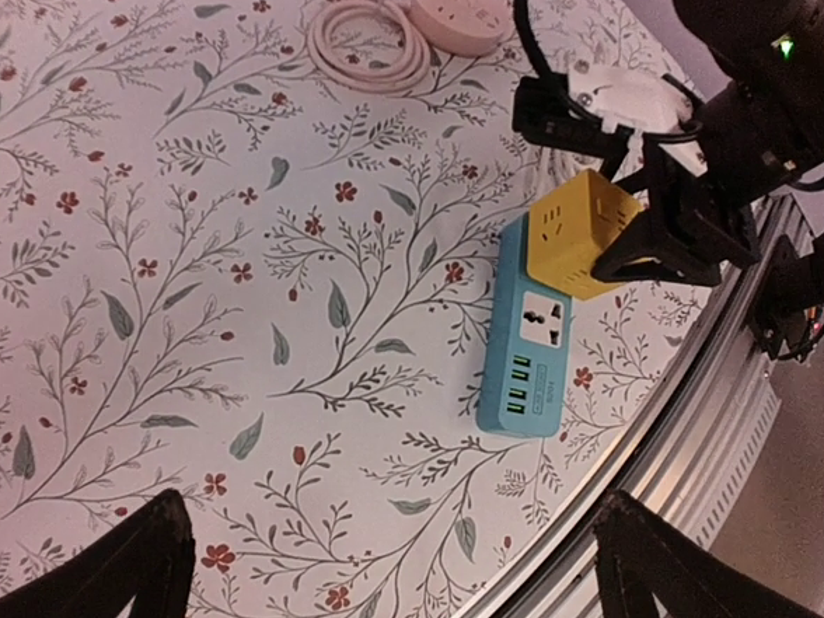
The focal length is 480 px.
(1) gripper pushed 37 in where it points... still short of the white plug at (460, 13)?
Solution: no
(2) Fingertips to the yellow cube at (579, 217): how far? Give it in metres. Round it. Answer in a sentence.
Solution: The distance from the fingertips to the yellow cube at (579, 217) is 0.23 m.
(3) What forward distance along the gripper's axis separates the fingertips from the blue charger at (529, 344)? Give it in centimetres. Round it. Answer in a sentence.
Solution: The forward offset of the blue charger at (529, 344) from the gripper's fingertips along the gripper's pointing direction is 20 cm.
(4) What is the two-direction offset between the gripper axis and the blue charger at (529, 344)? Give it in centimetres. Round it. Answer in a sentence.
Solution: In the gripper's frame, pointing the fingers straight at the blue charger at (529, 344) calls for a shift of 9 cm to the right and 8 cm down.
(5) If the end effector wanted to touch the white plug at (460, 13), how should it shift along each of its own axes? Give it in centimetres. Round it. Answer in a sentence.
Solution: Using the gripper's own axes, the move from the fingertips to the white plug at (460, 13) is 6 cm to the right, 15 cm up and 40 cm forward.
